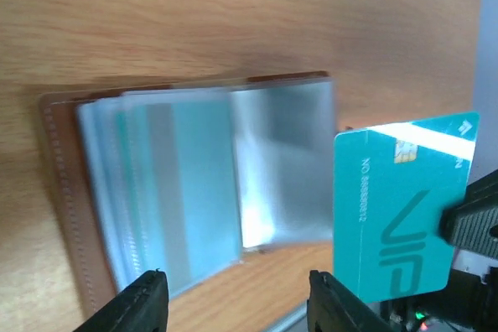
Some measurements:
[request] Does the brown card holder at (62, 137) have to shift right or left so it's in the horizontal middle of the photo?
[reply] right
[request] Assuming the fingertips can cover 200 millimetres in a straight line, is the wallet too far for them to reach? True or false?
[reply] false
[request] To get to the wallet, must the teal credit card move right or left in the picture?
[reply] left
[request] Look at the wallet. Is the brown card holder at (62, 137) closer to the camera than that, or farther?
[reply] closer
